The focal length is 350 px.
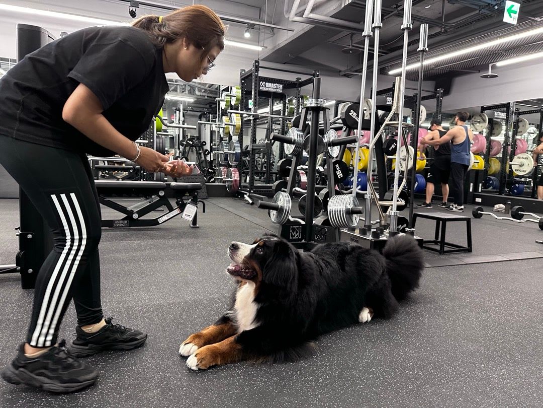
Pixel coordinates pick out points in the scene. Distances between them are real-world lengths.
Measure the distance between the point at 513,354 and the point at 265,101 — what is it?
37.6ft

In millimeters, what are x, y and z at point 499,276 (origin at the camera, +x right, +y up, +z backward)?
(1687, -534, -2553)

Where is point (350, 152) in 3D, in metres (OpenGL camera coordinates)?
(1.57, 1.01, -6.86)

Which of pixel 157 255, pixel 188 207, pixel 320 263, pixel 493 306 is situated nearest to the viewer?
pixel 320 263

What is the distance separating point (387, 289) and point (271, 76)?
8991 mm

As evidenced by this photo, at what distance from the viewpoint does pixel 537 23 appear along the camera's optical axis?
18.9 ft

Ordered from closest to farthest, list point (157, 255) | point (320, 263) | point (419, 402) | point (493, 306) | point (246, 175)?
point (419, 402) < point (320, 263) < point (493, 306) < point (157, 255) < point (246, 175)

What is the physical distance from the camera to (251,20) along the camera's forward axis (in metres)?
8.27

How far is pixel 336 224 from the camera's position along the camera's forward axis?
2.81 m

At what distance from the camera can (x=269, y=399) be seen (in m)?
1.10

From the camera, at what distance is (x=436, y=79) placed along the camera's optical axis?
10.7m

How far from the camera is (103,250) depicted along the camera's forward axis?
283cm

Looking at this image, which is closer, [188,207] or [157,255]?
[157,255]

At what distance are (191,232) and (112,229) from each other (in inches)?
33.1

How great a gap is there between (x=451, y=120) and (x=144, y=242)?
10648 millimetres

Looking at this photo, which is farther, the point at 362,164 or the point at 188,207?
the point at 362,164

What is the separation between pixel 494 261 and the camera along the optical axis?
117 inches

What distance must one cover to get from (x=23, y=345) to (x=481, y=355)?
1.69 metres

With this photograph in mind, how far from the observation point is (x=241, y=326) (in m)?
1.38

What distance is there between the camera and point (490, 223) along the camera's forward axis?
201 inches

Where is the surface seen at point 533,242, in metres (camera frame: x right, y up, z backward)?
(2.91, -0.43, -3.83)

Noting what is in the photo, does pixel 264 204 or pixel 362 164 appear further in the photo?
pixel 362 164

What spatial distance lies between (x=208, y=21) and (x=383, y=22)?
7.59 metres
